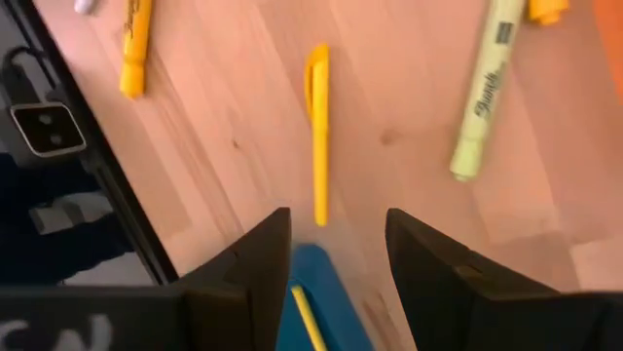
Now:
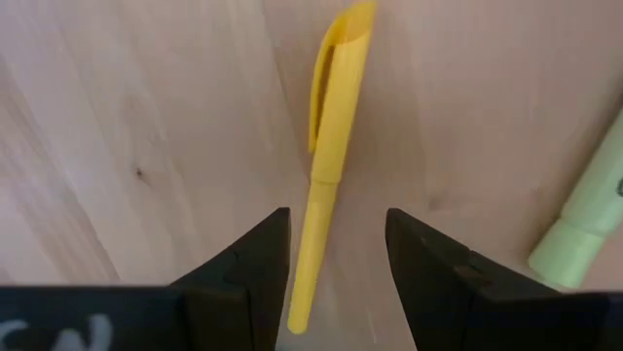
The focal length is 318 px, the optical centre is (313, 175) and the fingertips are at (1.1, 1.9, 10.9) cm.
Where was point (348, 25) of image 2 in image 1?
[316, 56]
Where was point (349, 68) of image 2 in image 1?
[321, 74]
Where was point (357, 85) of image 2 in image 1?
[327, 82]
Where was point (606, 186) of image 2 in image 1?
[471, 110]
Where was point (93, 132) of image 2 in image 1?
[215, 127]
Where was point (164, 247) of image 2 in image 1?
[250, 185]
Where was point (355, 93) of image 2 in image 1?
[326, 85]
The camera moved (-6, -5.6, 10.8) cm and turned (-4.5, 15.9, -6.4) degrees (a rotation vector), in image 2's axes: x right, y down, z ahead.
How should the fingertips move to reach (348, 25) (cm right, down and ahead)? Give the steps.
In image 1: (316, 56)
Lens distortion: small
Without the rotation = (316, 56) rotated by (4.5, -15.9, 6.4) degrees = (240, 18)
Parallax in x = 240 - 348 = -108 px
Pixels from centre = 240 - 313 = -73 px
Depth = (focal length × move right - pixels from centre × move ahead) / parallax = (318 × (-6) - (-73) × 10.8) / (-108) = (-1908 - (-788.4)) / (-108) = -1119.6 / (-108) = 10.4 cm
Right of the camera = (x - centre x) × depth / focal length = (348 - 313) × 10.4 / 318 = 1.1 cm
Down from the camera = (y - centre y) × depth / focal length = (25 - 175) × 10.4 / 318 = -4.9 cm
Offset = (right, down, depth) - fingertips = (1.1, -4.9, 10.4) - (1.1, 1.9, 10.9) = (0.0, -6.8, -0.5) cm
Between the fingers? no
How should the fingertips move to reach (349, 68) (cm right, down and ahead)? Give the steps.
In image 1: (321, 74)
Lens distortion: small
Without the rotation = (321, 74) rotated by (4.5, -15.9, 6.4) degrees = (244, 39)
Parallax in x = 244 - 349 = -105 px
Pixels from centre = 244 - 313 = -69 px
Depth = (focal length × move right - pixels from centre × move ahead) / parallax = (318 × (-6) - (-69) × 10.8) / (-105) = (-1908 - (-745.2)) / (-105) = -1162.8 / (-105) = 11.1 cm
Right of the camera = (x - centre x) × depth / focal length = (349 - 313) × 11.1 / 318 = 1.3 cm
Down from the camera = (y - centre y) × depth / focal length = (68 - 175) × 11.1 / 318 = -3.7 cm
Offset = (right, down, depth) - fingertips = (1.3, -3.7, 11.1) - (1.1, 1.9, 10.9) = (0.2, -5.6, 0.2) cm
Between the fingers? no
